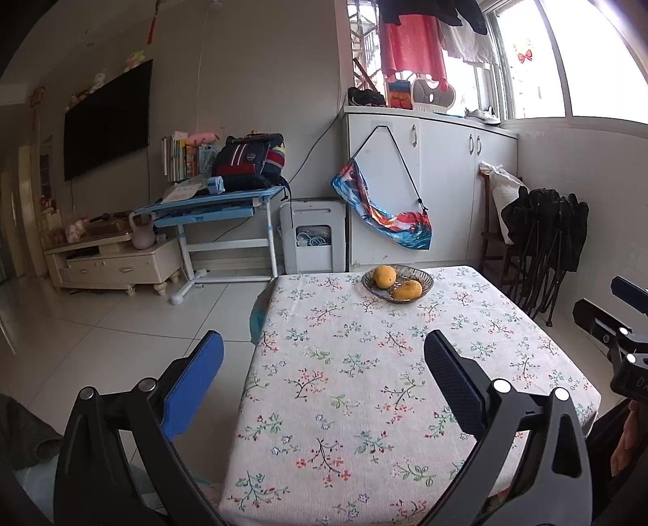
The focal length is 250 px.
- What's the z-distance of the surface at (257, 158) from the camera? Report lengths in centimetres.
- 104.1 cm
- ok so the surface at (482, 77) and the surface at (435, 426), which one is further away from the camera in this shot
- the surface at (482, 77)
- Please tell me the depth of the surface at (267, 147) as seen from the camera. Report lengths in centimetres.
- 109.3 cm
